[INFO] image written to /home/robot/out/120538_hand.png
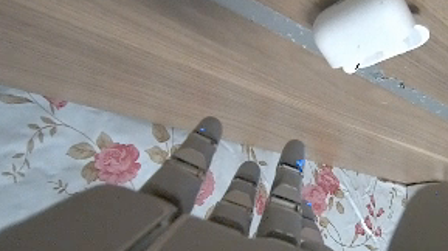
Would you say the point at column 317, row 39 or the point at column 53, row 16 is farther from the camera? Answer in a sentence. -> The point at column 53, row 16 is further.
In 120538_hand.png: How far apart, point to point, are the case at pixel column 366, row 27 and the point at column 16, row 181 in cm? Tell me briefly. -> Looks like 37.5 centimeters.
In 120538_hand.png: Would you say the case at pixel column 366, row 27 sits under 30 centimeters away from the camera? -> yes
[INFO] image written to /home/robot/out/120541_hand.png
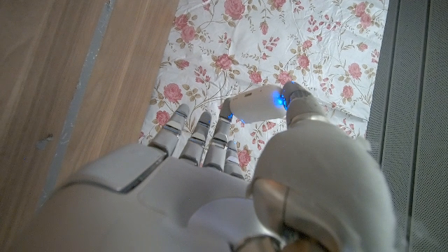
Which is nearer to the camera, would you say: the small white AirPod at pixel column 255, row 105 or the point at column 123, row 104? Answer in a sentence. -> Pretty sure it's the small white AirPod at pixel column 255, row 105.
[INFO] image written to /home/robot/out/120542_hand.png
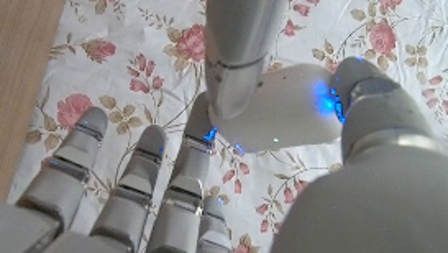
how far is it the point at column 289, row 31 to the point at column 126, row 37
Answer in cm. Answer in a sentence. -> My estimate is 26.5 centimeters.
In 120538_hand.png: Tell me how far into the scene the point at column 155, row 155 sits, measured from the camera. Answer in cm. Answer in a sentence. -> The point at column 155, row 155 sits about 46.5 centimeters away.
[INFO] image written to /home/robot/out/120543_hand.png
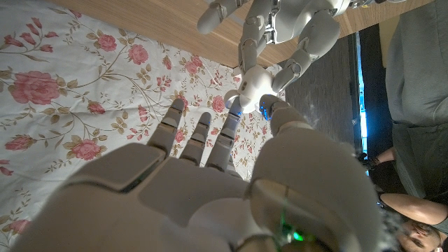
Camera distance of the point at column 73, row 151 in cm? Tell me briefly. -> Maybe 43.7 centimeters.
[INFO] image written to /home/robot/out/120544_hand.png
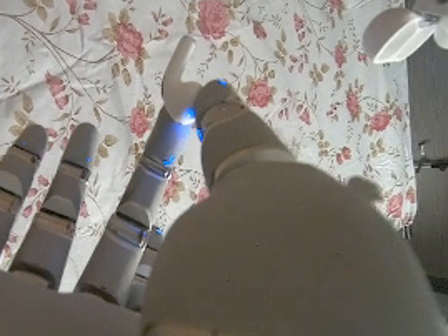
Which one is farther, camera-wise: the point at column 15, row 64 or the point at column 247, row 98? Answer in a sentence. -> I think the point at column 247, row 98.
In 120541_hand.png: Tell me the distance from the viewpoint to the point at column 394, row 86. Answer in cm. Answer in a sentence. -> It's 124.3 centimeters away.
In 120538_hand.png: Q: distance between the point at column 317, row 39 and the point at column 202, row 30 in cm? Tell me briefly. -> Roughly 8.4 centimeters.
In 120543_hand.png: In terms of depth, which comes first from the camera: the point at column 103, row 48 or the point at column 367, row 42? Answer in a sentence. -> The nearer one is the point at column 103, row 48.
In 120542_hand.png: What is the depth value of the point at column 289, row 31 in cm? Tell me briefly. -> 63.2 centimeters.
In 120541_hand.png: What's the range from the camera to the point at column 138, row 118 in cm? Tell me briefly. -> About 46.9 centimeters from the camera.
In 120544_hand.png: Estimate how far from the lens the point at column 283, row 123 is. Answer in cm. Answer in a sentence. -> The depth is 91.4 centimeters.
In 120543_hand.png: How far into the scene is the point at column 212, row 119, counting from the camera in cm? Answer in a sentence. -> I'd say 75.9 centimeters.
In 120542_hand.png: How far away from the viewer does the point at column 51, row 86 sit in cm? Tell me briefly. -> About 55.1 centimeters from the camera.
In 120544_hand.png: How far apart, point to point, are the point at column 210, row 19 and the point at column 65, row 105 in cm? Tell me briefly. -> Close to 34.1 centimeters.
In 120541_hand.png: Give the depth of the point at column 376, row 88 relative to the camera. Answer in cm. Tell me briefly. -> Somewhere near 126.4 centimeters.
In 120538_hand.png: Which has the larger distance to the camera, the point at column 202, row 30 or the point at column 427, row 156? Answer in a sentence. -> That would be the point at column 427, row 156.
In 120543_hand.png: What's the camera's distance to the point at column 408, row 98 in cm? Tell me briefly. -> About 106.7 centimeters from the camera.
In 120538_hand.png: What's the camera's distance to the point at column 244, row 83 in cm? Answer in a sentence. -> The camera is 32.1 centimeters from the point at column 244, row 83.
